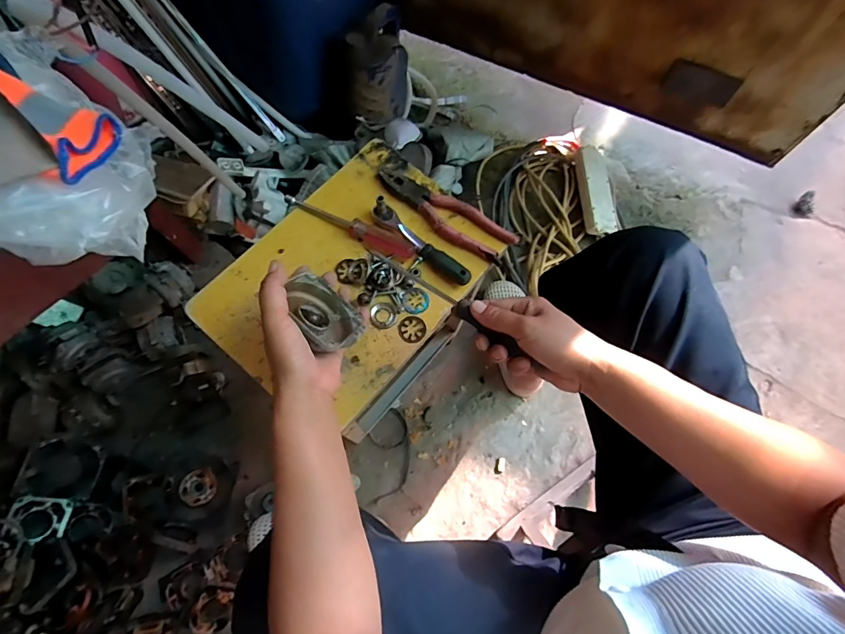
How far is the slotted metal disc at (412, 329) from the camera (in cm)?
52.1
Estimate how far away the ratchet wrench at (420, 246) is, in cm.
53.4
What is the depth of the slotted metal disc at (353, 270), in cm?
53.4
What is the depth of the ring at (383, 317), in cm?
52.2
